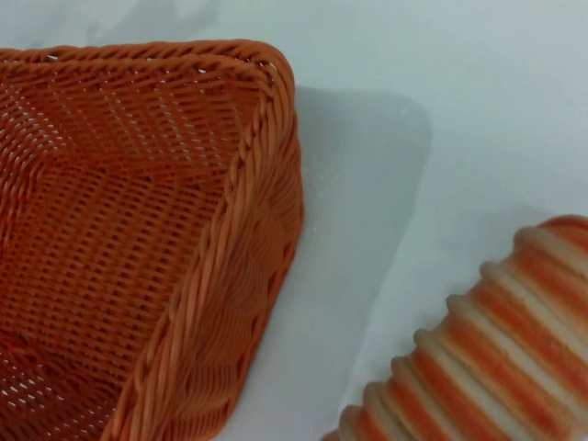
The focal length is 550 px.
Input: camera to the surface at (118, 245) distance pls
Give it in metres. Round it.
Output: The depth is 0.34 m.
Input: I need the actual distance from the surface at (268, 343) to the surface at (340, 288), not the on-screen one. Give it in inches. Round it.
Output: 2 in or so.
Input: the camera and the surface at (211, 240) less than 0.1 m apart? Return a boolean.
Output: False
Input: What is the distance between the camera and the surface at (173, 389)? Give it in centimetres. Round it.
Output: I'd say 18 cm.
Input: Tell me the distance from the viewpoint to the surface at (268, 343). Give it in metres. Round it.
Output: Roughly 0.27 m from the viewpoint.
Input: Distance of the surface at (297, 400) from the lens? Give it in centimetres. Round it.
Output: 26 cm, roughly.
